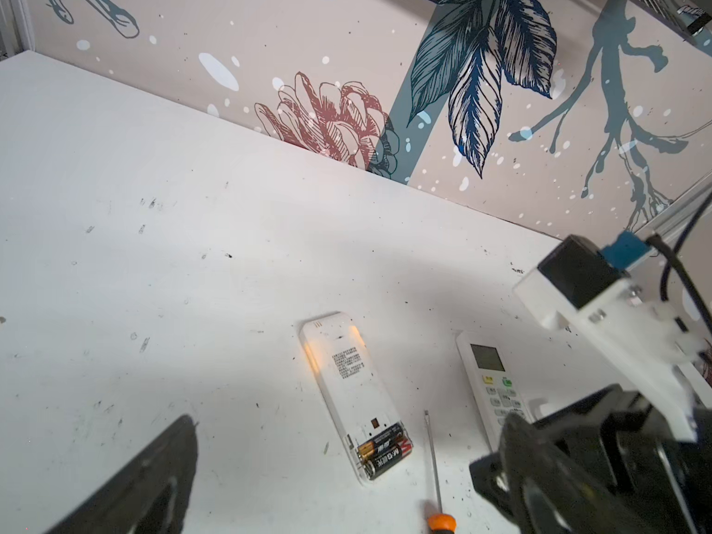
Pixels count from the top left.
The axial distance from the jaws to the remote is 0.125 metres.
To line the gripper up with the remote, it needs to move 0.005 metres right.
